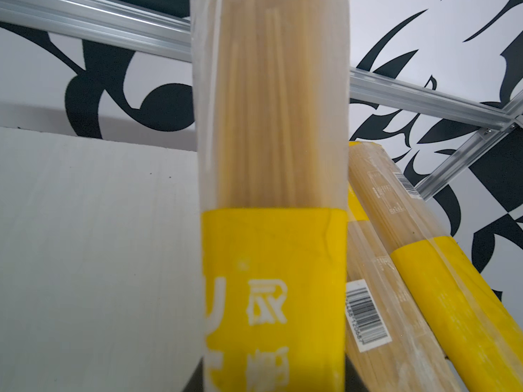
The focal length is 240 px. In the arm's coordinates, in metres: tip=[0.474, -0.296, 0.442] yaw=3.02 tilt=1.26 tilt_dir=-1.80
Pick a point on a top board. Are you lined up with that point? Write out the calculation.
Top board: pixel (51, 247)
Going straight down, the gripper lands at: (232, 370)
Error right in the image: about -0.122 m
Error up in the image: about 0.055 m
Image right, in the arm's axes = (cos(yaw), sin(yaw)) = (cos(3.02), sin(3.02)) = (-0.993, 0.121)
Image up, in the arm's axes = (-sin(yaw), cos(yaw)) = (-0.121, -0.993)
Move = error right * image right + error up * image up = -0.122 * (-0.993, 0.121) + 0.055 * (-0.121, -0.993) = (0.114, -0.069) m
Target = tip + move = (0.474, -0.296) + (0.114, -0.069) = (0.588, -0.365) m
Distance to move = sqrt(0.114^2 + (-0.069)^2) = 0.133 m
Lined up (within 0.02 m)? 0.133 >= 0.02, so no
